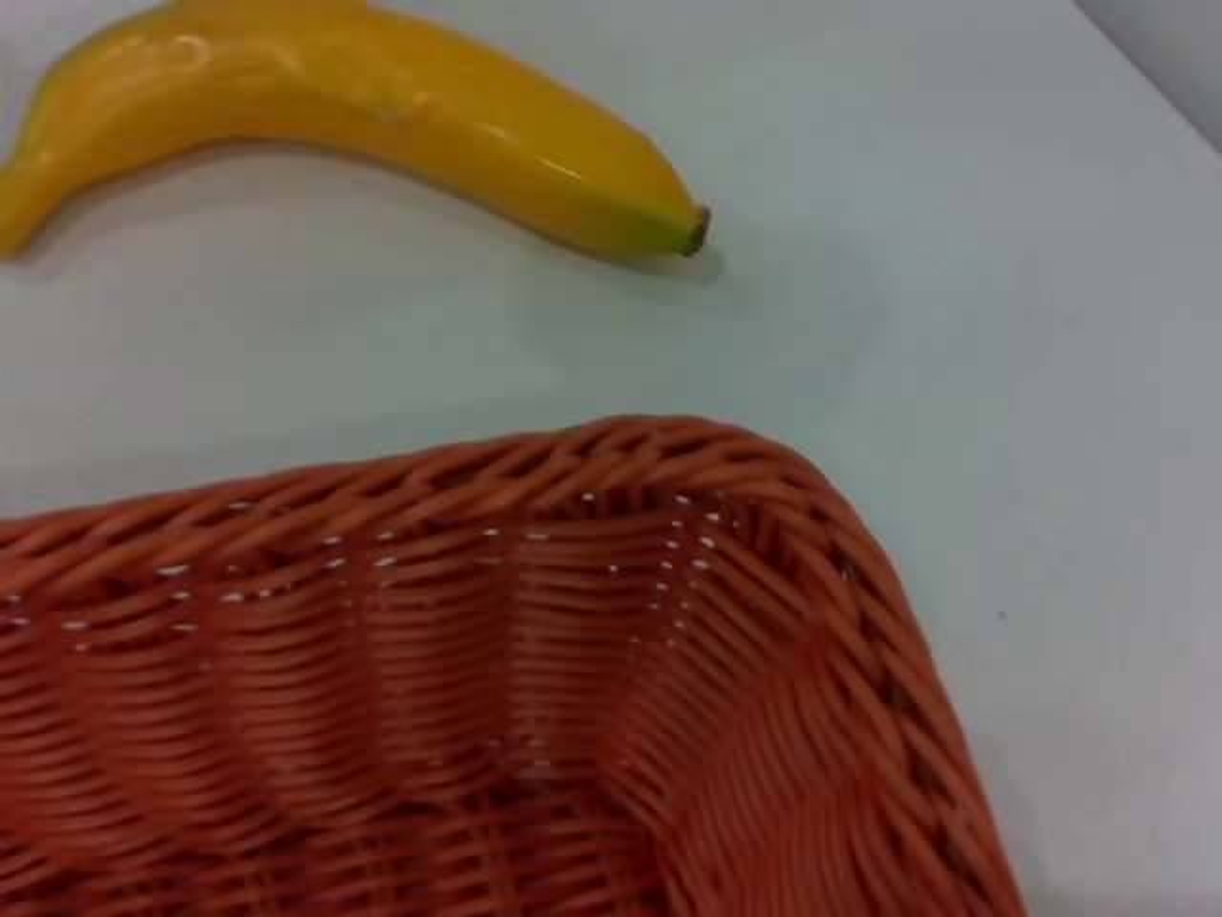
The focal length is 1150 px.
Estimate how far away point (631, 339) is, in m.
0.305
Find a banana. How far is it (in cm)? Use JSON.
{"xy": [365, 106], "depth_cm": 29.9}
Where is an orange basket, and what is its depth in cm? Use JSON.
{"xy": [573, 725], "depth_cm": 22.6}
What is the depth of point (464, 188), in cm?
31.1
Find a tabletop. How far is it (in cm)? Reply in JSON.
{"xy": [919, 308], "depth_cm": 31.9}
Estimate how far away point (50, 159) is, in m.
0.290
